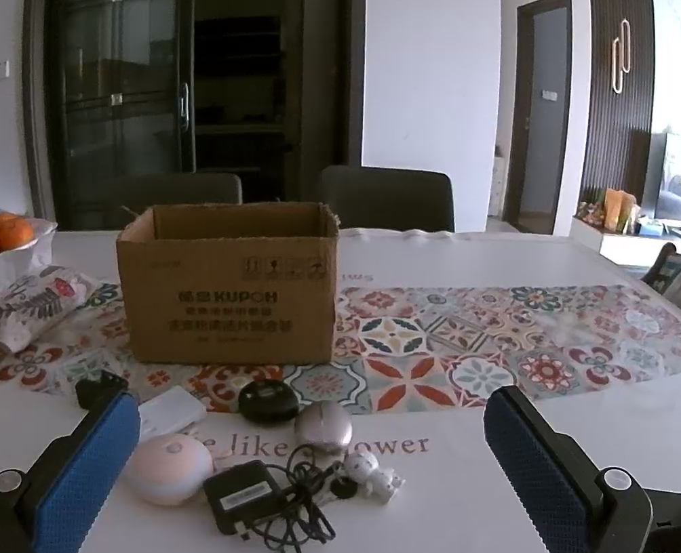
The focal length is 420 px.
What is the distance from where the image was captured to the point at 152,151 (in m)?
1.708

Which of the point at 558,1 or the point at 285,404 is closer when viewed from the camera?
the point at 285,404

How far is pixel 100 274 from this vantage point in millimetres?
664

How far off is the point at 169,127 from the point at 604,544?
1.945m

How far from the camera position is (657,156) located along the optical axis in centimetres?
247.6

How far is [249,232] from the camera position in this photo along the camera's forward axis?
1.751 feet

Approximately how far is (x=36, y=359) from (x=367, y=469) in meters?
0.424

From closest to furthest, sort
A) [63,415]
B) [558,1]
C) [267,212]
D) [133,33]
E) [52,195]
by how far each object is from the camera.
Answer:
[63,415]
[267,212]
[133,33]
[52,195]
[558,1]

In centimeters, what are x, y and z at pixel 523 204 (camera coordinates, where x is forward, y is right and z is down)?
(380.3, 181.5, -69.9)

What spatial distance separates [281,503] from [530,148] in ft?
13.370

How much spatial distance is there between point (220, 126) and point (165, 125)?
0.252 metres

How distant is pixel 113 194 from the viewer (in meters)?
0.936

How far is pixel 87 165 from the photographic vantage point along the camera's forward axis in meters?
1.694

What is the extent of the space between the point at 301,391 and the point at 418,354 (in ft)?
0.510

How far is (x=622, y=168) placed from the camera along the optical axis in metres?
2.551

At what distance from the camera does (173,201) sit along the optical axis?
37.19 inches

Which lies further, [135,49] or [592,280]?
[135,49]

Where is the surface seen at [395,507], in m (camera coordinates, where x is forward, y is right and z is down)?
(0.297, 0.046, 0.185)

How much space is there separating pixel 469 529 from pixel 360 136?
1.579 m

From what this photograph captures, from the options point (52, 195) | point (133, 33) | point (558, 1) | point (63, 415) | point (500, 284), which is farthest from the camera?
point (558, 1)

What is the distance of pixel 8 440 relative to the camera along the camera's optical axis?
0.966 feet

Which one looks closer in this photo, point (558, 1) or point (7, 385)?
point (7, 385)

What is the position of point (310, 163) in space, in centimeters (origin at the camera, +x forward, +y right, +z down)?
(190.5, -13.7, -52.7)
